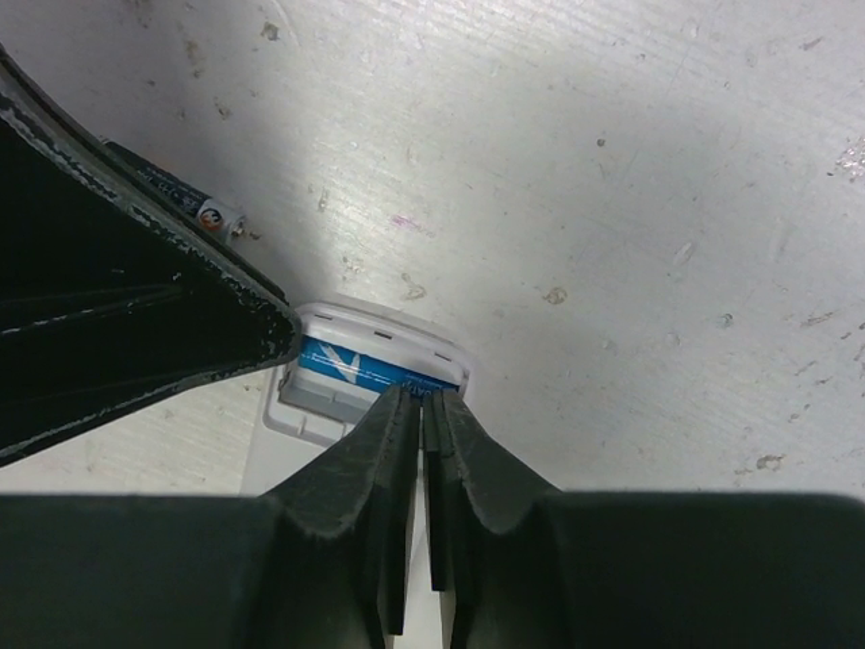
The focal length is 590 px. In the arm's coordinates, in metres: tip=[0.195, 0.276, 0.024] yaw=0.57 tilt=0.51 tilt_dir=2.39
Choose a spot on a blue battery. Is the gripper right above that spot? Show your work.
Blue battery: at (354, 365)
Going straight down, the gripper lands at: (421, 389)
Error right in the image: about -0.018 m
Error up in the image: about 0.006 m
Image right, in the arm's axes = (cos(yaw), sin(yaw)) = (cos(0.57), sin(0.57)) = (0.842, 0.540)
Image up, in the arm's axes = (-sin(yaw), cos(yaw)) = (-0.540, 0.842)
Move = error right * image right + error up * image up = -0.018 * (0.842, 0.540) + 0.006 * (-0.540, 0.842) = (-0.018, -0.005) m
Goal = tip + move = (0.195, 0.276) + (-0.018, -0.005) = (0.177, 0.271) m
Distance to move = sqrt((-0.018)^2 + (-0.005)^2) = 0.019 m
Lined up (within 0.02 m)? 0.019 < 0.02, so yes
